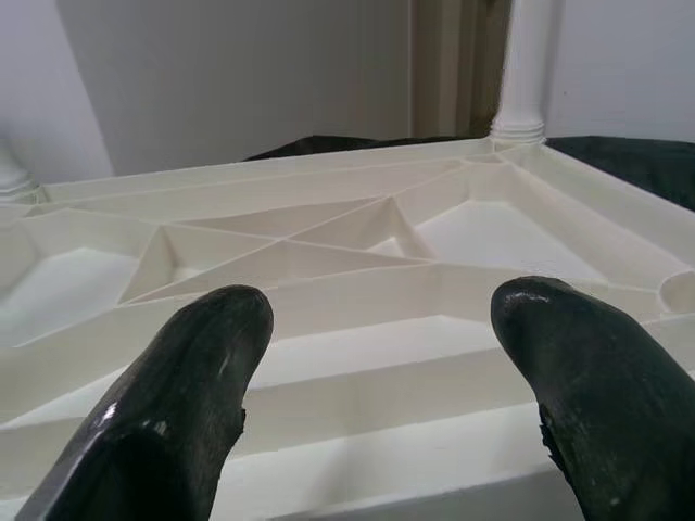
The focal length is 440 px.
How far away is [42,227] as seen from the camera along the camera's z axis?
1.048 ft

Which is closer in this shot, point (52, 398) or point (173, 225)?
point (52, 398)

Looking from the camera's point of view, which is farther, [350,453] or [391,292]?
[391,292]

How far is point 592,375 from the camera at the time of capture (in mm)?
69

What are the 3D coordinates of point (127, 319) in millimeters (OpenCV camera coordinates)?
(-98, 29, 195)

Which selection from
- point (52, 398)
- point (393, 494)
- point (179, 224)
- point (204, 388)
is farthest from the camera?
point (179, 224)

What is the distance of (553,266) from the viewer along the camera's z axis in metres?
0.237

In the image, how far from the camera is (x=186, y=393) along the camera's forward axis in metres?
0.064

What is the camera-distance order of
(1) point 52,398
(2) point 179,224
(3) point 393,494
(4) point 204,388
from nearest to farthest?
(4) point 204,388 → (3) point 393,494 → (1) point 52,398 → (2) point 179,224

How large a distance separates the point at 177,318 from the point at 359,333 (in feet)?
0.453

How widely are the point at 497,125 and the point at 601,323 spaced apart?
0.404 metres

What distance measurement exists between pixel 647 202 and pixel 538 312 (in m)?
0.213

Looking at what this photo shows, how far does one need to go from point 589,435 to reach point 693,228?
0.205 m

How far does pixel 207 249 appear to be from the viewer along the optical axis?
27.1cm

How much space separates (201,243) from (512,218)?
8.27 inches

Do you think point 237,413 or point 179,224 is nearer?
point 237,413

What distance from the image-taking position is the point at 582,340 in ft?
0.236

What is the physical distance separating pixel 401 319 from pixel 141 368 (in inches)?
6.58

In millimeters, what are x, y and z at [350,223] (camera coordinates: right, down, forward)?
(2, -20, 286)

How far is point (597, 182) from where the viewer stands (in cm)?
28.0

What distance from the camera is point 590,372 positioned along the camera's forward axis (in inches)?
2.74

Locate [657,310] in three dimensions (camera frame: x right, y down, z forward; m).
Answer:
(0.126, 0.023, 0.178)

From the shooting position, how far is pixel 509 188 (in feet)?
1.081
